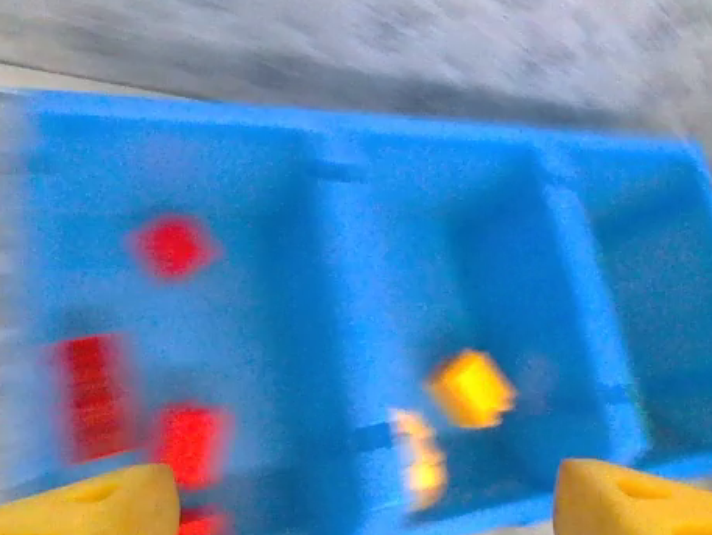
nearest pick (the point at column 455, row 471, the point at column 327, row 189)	point at column 327, row 189
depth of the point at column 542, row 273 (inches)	15
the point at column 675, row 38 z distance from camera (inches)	16
